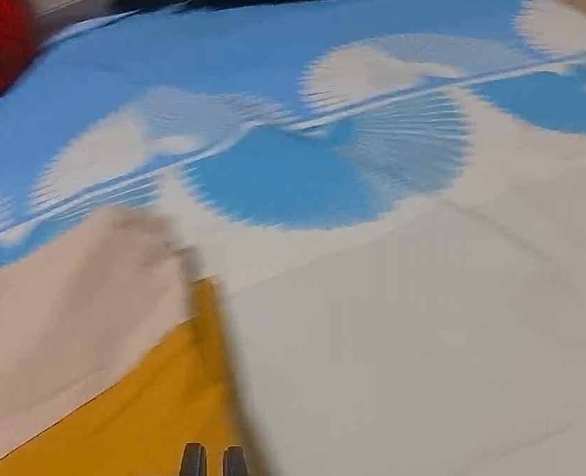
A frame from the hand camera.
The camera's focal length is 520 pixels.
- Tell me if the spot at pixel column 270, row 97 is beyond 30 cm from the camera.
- Yes.
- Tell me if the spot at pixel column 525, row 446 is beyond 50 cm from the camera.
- No.
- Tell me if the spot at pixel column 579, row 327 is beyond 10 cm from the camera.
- Yes.
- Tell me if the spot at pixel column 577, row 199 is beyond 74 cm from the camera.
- No.
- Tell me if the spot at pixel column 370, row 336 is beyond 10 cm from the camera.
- Yes.
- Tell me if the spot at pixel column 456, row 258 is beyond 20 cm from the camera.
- Yes.
